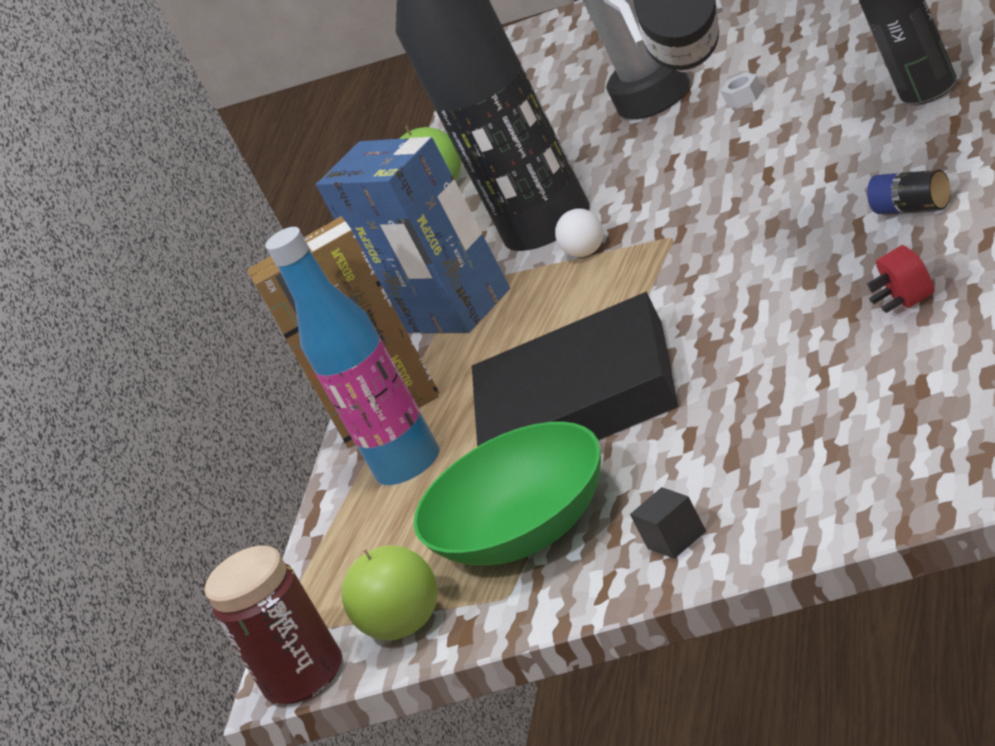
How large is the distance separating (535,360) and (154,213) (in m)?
0.76

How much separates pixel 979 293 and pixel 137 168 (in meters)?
1.09

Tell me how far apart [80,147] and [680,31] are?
96.6cm

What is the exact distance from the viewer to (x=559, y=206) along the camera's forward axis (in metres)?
2.58

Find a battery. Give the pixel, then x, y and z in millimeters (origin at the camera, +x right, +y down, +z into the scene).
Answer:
[909, 191], at (337, -148, 2325)

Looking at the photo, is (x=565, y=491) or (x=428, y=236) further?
(x=428, y=236)

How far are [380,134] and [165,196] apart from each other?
2334 millimetres

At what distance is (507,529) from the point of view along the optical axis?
7.232ft

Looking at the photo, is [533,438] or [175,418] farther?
[175,418]

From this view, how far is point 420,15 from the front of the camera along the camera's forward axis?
2.50 metres

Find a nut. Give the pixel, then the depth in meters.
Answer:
(741, 90), 2.650 meters

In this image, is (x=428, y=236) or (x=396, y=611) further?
(x=428, y=236)

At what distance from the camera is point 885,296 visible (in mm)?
2237

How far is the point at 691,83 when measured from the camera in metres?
2.75

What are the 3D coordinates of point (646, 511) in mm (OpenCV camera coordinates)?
(109, 101, 2082)

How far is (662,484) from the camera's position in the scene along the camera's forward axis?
7.115 feet

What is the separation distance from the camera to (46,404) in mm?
2658

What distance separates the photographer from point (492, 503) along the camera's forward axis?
2.24 m

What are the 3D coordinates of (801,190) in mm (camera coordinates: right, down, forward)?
(264, -159, 2468)
